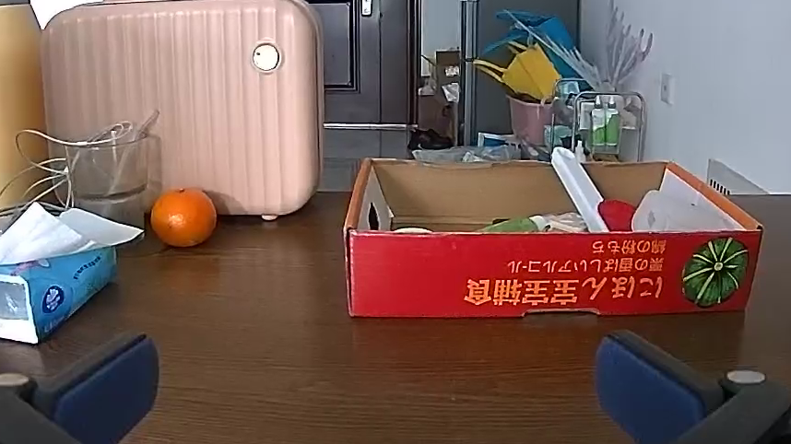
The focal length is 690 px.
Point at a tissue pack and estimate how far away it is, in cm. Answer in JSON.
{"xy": [26, 300], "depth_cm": 44.3}
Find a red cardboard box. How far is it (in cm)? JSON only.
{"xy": [452, 271], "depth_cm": 50.0}
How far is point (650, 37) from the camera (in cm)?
219.2
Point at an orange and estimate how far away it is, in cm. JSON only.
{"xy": [185, 216], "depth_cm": 64.1}
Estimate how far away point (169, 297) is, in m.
0.548
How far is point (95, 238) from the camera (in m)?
0.520
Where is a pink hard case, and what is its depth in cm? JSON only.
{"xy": [180, 51], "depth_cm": 67.6}
